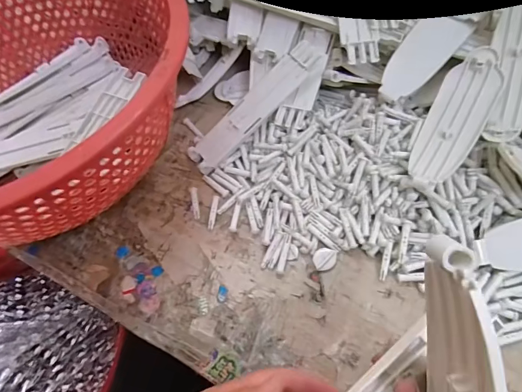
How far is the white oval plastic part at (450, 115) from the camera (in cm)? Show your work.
Opposite edges: (490, 47), (427, 182)
True span ≈ 13.9 cm
Span in the image = √((490 - 427)² + (182 - 47)²) = 149 px
Focal length ≈ 370 px
Distance = focal length × true span / span in the image = 370 × 13.9 / 149 = 34.5 cm
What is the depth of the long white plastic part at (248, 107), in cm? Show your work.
Opposite edges: (198, 167), (320, 51)
True span ≈ 18.8 cm
Span in the image = √((320 - 198)² + (167 - 51)²) = 168 px
Distance = focal length × true span / span in the image = 370 × 18.8 / 168 = 41.4 cm
